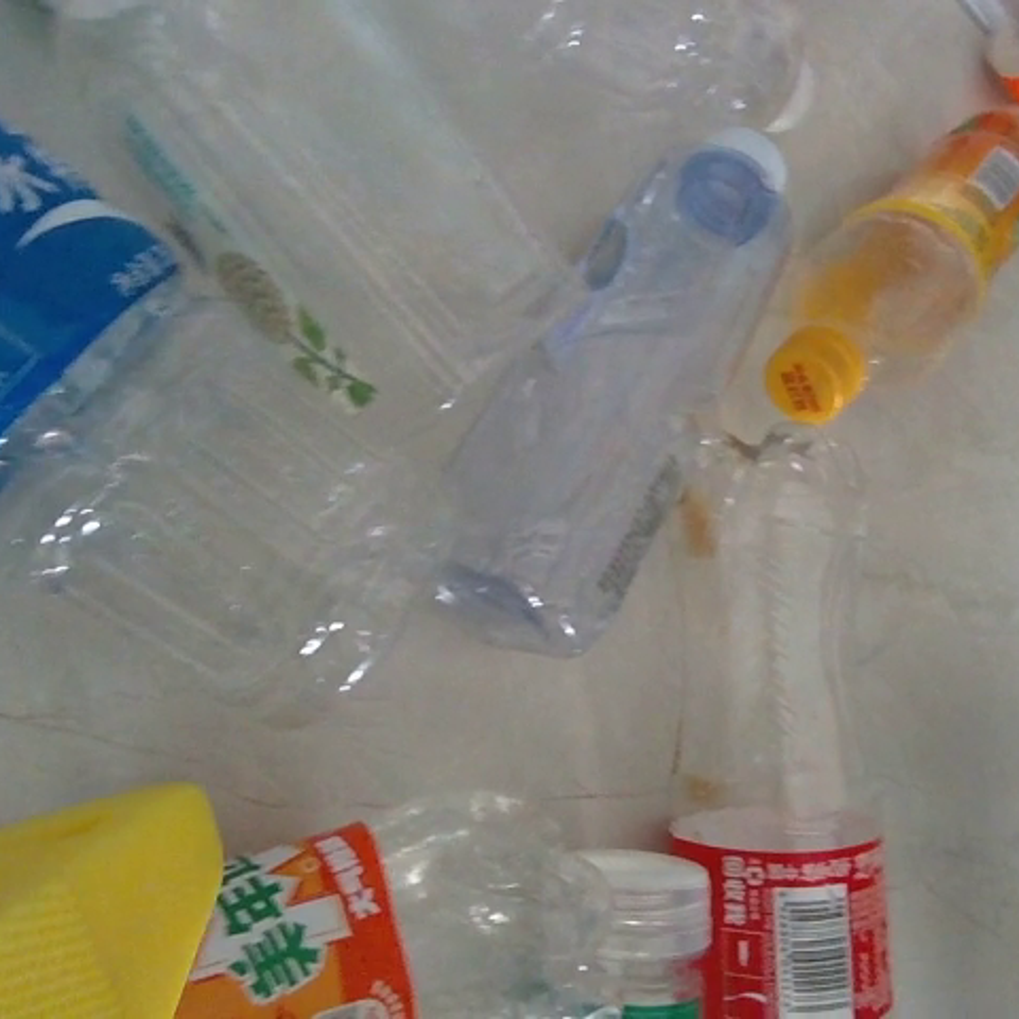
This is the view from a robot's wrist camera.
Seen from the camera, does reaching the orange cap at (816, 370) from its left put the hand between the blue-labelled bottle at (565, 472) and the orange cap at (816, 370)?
Yes

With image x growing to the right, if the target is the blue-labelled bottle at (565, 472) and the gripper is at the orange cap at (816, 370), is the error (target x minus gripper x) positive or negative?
Negative

